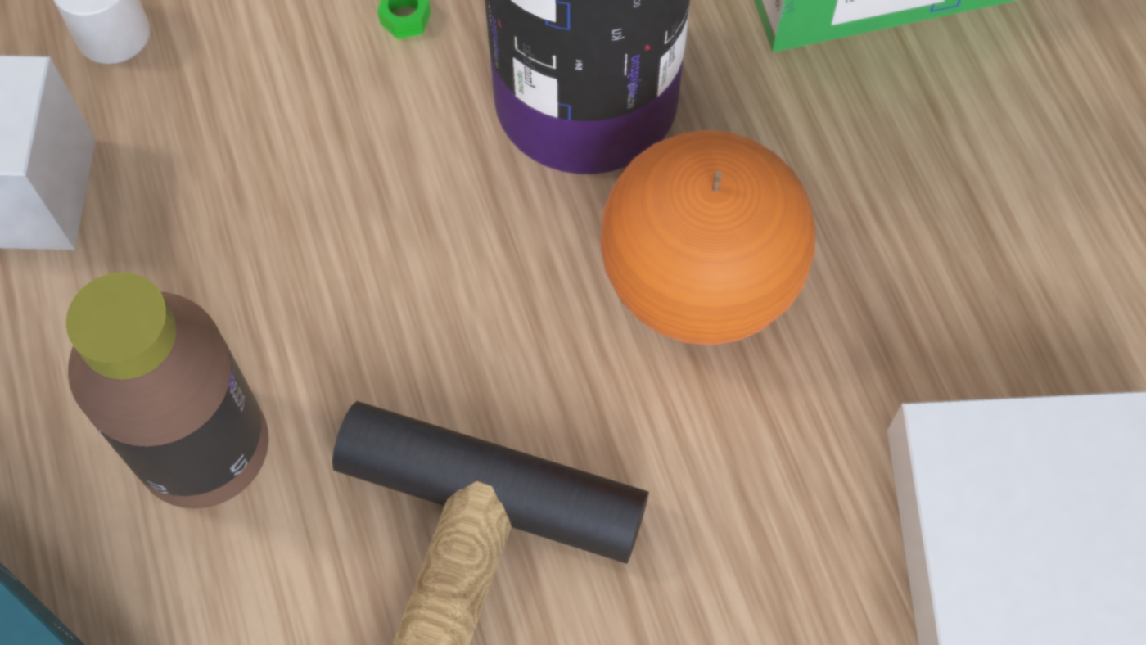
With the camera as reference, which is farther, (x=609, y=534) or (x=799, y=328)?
(x=799, y=328)

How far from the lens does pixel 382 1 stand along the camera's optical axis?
24.63 inches

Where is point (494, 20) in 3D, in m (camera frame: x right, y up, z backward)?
(-0.029, 0.109, -0.543)

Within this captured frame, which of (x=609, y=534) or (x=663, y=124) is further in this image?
(x=663, y=124)

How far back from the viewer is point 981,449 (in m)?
0.52

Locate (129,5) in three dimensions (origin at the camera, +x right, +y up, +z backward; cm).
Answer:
(-17.8, 12.8, -60.5)

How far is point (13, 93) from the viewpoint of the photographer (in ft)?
1.80

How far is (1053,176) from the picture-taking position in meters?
0.60

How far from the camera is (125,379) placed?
0.46 metres

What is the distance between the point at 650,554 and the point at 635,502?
0.03 metres

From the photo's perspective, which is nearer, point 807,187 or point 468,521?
point 468,521

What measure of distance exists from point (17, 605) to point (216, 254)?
174mm

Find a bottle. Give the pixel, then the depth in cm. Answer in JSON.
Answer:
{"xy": [164, 390], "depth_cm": 46.8}

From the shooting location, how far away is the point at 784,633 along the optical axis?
52.7 cm

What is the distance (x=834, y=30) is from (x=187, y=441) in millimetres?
312

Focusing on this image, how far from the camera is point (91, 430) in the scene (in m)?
0.56

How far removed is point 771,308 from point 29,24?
13.32 inches

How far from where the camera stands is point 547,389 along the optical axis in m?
0.56
